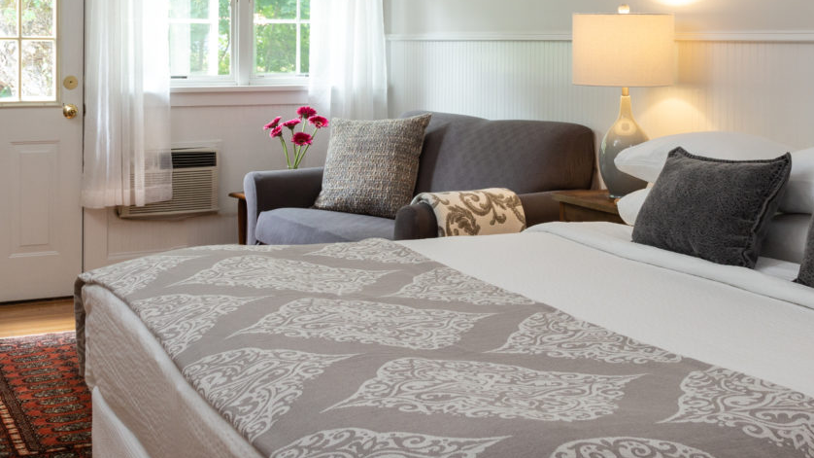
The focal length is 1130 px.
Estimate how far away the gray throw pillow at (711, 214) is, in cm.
268.0
